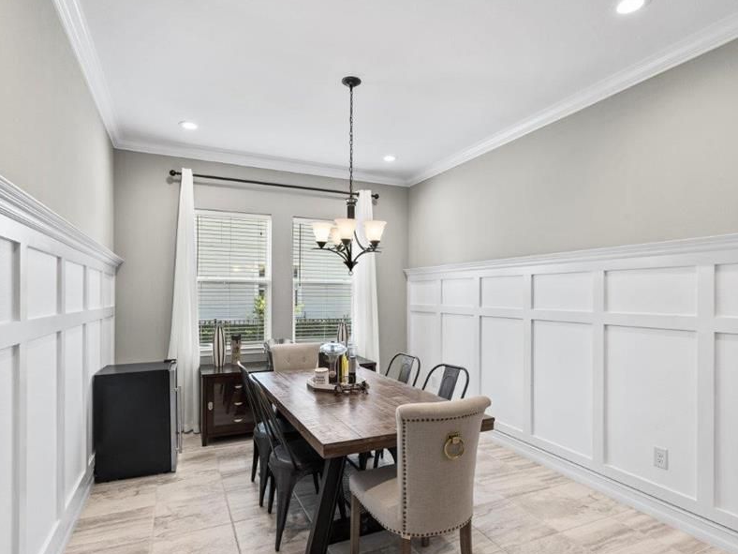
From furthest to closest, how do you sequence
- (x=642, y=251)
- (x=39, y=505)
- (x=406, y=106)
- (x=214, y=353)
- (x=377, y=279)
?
(x=377, y=279) > (x=214, y=353) > (x=406, y=106) > (x=642, y=251) > (x=39, y=505)

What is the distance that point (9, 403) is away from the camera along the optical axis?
1.55m

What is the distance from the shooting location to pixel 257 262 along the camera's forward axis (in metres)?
4.97

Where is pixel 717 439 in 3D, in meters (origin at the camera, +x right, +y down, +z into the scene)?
(2.02, 0.94, 2.48)

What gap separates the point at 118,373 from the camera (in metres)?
3.21

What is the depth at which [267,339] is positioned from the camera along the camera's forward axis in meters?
4.92

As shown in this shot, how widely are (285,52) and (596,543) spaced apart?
3.52 metres

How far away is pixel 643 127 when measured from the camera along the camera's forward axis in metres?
2.98

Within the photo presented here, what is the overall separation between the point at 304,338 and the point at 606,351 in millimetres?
3278

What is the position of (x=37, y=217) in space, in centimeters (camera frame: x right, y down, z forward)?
(-137, -25, 178)

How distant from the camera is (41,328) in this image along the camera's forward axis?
1.90 m

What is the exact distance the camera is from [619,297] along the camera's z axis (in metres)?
3.05

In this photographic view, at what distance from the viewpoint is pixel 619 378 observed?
9.95 feet

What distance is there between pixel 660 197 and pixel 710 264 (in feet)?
1.85

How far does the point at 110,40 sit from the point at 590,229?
11.6ft

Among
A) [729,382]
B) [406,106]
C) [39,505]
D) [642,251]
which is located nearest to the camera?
[39,505]

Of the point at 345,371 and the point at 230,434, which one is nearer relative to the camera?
the point at 345,371

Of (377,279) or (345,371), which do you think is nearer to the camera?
(345,371)

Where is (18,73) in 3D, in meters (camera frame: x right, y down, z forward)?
(-1.35, -0.78, 1.68)

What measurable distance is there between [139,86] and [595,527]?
4347 mm

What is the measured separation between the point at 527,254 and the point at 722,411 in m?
1.83

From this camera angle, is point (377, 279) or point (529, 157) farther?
point (377, 279)

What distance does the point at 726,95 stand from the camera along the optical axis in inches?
100
